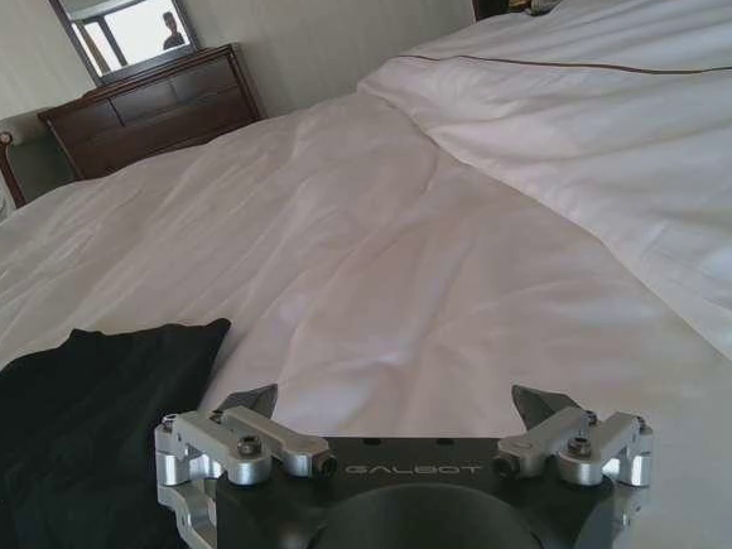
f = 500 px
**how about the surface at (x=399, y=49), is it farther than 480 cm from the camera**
no

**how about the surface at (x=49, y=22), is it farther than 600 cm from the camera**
no

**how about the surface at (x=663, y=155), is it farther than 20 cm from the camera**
yes

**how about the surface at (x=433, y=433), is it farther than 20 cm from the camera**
yes

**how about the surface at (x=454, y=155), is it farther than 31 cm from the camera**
yes

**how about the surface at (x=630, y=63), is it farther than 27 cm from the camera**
yes

